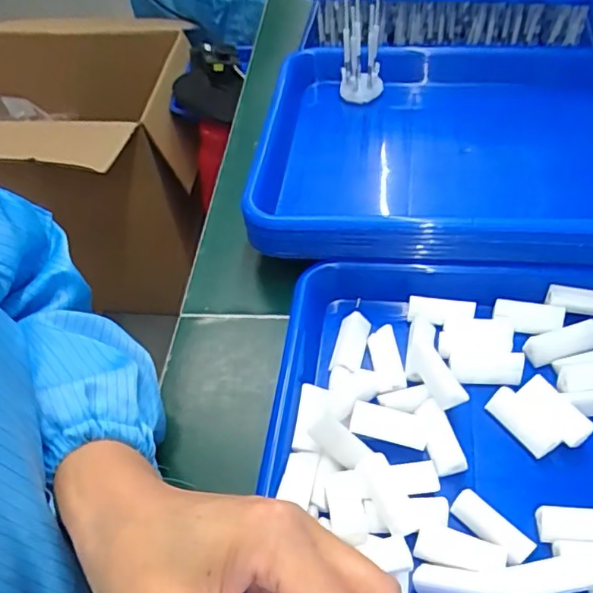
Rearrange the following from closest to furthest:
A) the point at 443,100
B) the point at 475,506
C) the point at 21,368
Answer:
the point at 21,368 < the point at 475,506 < the point at 443,100

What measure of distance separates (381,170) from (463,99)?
0.467ft

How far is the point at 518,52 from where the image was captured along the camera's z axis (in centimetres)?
52.4

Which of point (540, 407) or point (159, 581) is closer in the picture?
point (159, 581)

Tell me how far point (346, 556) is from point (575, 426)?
0.180 m

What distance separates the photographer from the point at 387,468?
291 mm

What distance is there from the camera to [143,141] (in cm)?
105.2

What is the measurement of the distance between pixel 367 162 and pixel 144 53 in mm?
960

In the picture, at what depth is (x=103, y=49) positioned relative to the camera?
52.09 inches

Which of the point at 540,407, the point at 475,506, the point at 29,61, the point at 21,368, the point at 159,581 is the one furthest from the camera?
the point at 29,61

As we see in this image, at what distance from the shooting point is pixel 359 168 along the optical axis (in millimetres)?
476

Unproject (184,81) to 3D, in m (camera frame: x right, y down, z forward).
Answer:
(-0.223, -0.412, 1.198)

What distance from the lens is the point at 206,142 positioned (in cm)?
115.7

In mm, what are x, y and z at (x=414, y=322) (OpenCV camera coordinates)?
(84, 22, 377)

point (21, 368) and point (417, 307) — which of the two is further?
point (417, 307)

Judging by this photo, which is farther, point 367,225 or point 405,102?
point 405,102

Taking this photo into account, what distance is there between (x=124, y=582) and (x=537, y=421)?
24.4 cm

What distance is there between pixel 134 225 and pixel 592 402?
94.0cm

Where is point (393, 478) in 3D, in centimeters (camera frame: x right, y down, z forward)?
(5.6, 10.5, 28.8)

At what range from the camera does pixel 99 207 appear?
42.46 inches

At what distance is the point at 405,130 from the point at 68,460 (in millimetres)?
422

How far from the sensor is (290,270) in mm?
445

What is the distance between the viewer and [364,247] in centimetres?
39.6
